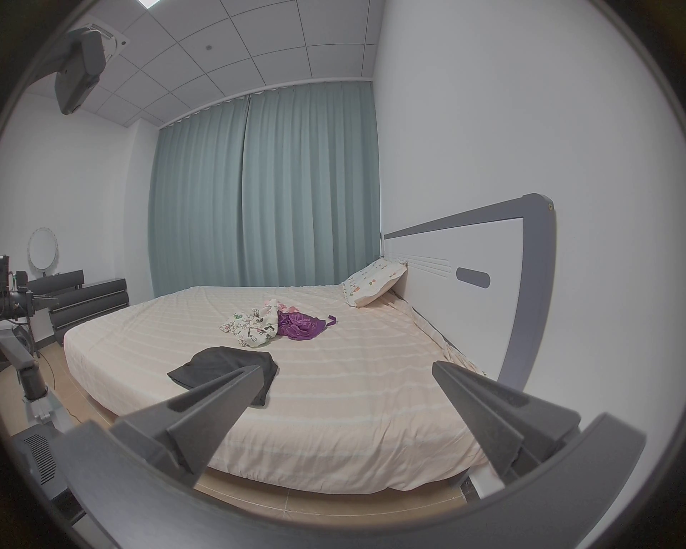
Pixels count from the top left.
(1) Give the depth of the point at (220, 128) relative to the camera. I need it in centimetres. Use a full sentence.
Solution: In this image, the depth of the point at (220, 128) is roughly 175.7 centimetres.
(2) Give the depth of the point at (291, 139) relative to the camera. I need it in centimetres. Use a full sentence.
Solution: In this image, the depth of the point at (291, 139) is roughly 182.6 centimetres.
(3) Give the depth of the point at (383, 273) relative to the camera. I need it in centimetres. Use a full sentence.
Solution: In this image, the depth of the point at (383, 273) is roughly 110.4 centimetres.
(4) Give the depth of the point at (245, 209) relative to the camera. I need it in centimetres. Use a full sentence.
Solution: In this image, the depth of the point at (245, 209) is roughly 193.0 centimetres.
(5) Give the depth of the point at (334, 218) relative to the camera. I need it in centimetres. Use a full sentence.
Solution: In this image, the depth of the point at (334, 218) is roughly 197.7 centimetres.
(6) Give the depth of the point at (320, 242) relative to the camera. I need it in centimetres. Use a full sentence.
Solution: In this image, the depth of the point at (320, 242) is roughly 199.6 centimetres.
